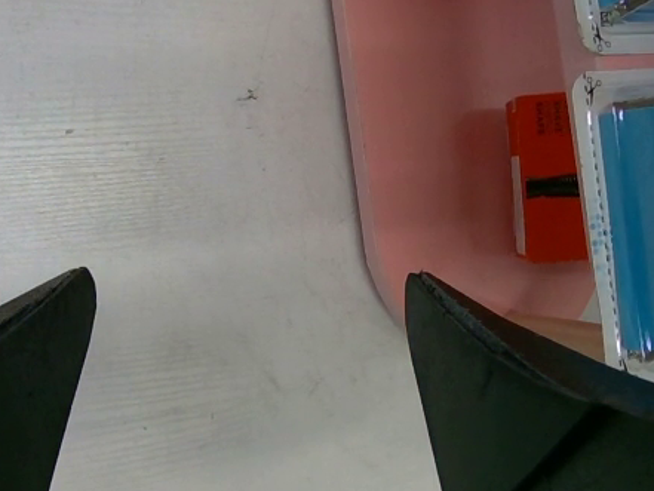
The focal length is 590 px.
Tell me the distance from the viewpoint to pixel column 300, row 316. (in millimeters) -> ~362 millimeters.
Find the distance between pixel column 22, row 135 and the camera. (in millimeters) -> ~298 millimeters.
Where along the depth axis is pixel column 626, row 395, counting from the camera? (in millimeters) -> ~77 millimeters.
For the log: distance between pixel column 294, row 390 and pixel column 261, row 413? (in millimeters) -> ~24 millimeters.
